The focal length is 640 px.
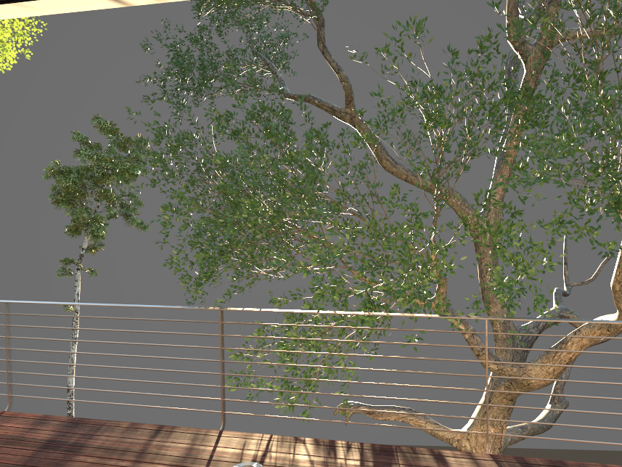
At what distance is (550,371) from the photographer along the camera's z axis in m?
9.89

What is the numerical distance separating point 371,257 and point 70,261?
17619mm

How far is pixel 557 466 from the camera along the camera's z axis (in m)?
3.41

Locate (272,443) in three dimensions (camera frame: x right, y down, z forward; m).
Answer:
(-0.23, 1.25, 3.86)

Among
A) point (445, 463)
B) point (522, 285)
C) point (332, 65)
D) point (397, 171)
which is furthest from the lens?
point (397, 171)

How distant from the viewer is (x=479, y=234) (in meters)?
6.54

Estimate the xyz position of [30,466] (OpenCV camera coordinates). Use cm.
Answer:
(-155, 129, 364)

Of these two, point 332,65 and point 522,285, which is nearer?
point 522,285

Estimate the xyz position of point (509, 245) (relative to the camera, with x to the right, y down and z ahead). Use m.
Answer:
(1.92, 0.11, 6.13)

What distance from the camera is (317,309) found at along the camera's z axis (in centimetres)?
668

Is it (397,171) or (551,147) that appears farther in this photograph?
(397,171)

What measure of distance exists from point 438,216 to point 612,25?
3.09 m

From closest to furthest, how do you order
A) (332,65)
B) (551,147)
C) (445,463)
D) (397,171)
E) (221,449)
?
(445,463)
(221,449)
(551,147)
(332,65)
(397,171)

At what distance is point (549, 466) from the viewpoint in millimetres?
3410

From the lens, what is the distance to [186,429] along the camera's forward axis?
414cm

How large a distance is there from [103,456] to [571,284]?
1232 cm

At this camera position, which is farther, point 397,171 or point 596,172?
point 397,171

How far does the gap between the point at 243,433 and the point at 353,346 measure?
12.1 feet

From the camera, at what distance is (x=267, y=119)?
954 centimetres

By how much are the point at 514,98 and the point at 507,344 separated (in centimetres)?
587

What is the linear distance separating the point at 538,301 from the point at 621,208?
115 centimetres

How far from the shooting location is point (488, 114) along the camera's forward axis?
6110mm

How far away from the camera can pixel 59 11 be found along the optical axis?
397cm
